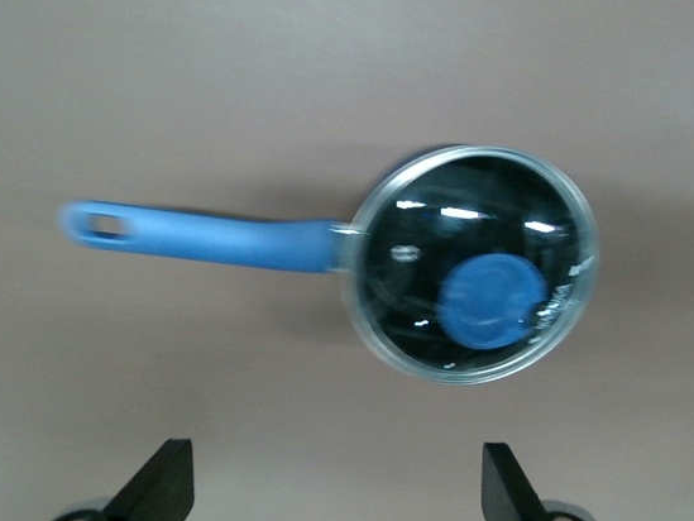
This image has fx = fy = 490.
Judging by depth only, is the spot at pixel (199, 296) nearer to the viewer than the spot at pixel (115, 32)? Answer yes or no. No
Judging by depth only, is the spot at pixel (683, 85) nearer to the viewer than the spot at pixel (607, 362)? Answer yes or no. Yes
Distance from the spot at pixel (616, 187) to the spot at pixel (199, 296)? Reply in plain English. The actual distance between the spot at pixel (199, 296) and the spot at pixel (616, 187) is close to 36.6 cm.
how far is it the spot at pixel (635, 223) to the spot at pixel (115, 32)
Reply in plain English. The direct distance between the spot at pixel (635, 223) and the spot at pixel (115, 32) works out to 43.9 cm.
